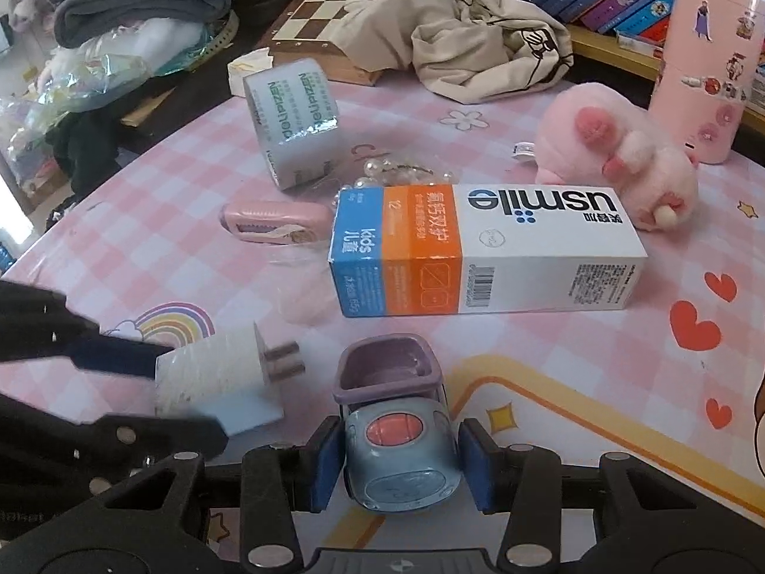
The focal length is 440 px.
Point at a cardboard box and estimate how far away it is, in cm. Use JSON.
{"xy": [444, 249], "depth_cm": 18.4}
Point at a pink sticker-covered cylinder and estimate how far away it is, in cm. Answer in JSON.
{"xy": [715, 36], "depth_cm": 20.8}
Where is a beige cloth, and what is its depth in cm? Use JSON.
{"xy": [431, 7], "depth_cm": 32.0}
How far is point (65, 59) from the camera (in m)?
0.307
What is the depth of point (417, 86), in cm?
37.5
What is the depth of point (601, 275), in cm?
18.8
